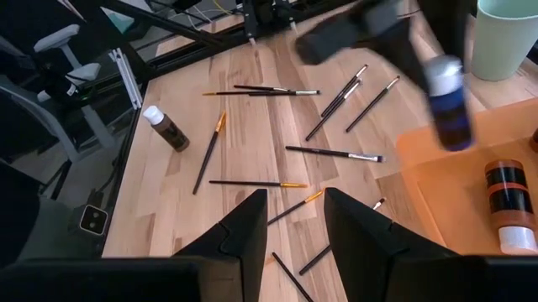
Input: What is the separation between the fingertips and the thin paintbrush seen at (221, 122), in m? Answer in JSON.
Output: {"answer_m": 0.444}
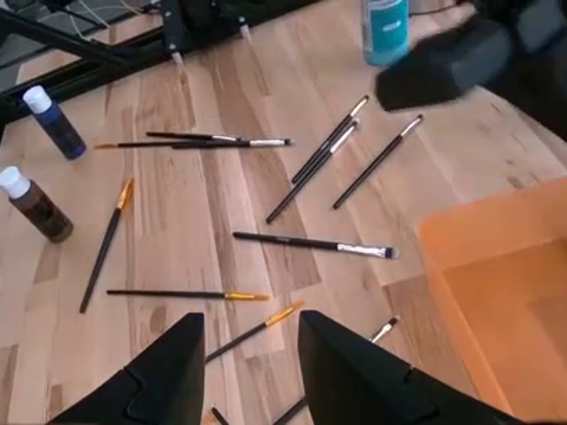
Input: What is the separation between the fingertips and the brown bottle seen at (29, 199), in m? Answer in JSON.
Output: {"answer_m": 0.418}
